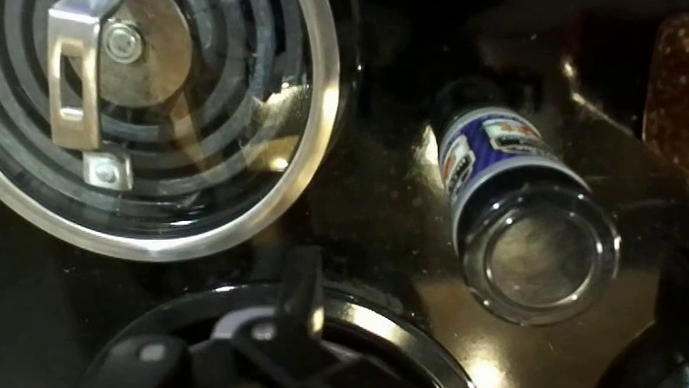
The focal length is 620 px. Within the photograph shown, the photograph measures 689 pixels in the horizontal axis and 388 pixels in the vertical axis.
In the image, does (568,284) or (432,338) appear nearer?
(568,284)

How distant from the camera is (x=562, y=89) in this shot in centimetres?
26.9

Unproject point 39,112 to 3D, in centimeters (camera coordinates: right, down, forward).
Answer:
(-13.2, -3.5, 28.0)

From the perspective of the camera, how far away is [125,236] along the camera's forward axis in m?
0.294

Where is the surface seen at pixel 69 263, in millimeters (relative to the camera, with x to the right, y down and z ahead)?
(-135, 34, 313)

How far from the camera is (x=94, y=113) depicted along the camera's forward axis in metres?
0.232

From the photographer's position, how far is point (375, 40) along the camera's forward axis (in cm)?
26.8

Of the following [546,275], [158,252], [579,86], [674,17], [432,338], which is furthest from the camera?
[432,338]

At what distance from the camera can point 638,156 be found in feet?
0.909

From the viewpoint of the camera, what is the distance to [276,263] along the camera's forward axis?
30.7 cm

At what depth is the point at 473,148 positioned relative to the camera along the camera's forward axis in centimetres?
22.4

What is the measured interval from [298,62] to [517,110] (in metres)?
0.098

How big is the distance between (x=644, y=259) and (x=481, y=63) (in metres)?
0.125

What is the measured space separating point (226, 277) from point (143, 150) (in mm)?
74

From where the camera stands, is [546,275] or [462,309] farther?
[462,309]

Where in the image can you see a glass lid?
(121, 72)

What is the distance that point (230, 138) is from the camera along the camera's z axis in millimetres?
274

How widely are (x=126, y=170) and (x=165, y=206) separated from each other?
1.07 inches

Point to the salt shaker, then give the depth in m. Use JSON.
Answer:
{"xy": [509, 150], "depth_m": 0.202}
